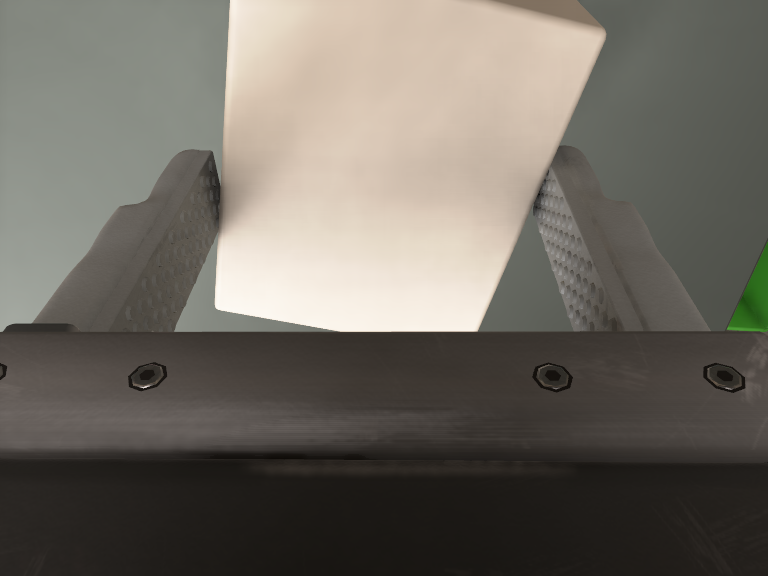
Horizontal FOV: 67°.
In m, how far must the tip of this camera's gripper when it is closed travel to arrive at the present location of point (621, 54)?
0.133

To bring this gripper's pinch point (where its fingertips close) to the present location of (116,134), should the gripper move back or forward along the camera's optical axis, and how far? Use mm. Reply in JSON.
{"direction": "forward", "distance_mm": 95}

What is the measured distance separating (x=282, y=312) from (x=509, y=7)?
0.102 m

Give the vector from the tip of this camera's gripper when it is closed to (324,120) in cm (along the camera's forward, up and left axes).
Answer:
(-2.4, 1.0, 1.2)

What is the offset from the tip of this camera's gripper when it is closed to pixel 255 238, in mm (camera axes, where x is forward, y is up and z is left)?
(-2, -16, 33)

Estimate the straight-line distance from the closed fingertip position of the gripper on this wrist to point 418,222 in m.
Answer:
0.018

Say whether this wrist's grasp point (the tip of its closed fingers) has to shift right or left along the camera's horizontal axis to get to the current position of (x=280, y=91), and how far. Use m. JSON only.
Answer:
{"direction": "left", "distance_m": 0.022}

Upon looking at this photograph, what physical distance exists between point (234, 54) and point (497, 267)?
0.282 ft

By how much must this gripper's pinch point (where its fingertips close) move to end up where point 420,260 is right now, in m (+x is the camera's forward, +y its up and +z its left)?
(0.001, -0.022, -0.012)

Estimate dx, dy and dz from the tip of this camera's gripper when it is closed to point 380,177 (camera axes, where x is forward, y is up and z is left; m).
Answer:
(-0.015, -0.002, -0.001)

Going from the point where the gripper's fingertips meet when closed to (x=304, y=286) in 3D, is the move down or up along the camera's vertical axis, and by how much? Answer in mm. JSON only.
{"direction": "down", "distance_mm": 29}

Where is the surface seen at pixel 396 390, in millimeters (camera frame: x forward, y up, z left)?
(71, -12, -2)

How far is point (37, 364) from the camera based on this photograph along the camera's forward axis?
0.076 m

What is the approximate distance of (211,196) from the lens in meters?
0.154

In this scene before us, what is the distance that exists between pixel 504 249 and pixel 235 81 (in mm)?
80

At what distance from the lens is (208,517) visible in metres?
0.057

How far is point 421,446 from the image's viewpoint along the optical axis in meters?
0.064

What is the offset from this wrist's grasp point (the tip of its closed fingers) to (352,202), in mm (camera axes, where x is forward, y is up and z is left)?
(-10, -7, 6)

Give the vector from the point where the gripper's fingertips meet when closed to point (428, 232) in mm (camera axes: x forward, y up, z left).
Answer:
(-5, -15, -14)

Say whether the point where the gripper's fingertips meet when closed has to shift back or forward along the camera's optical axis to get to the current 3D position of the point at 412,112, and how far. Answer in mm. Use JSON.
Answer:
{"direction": "back", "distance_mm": 25}
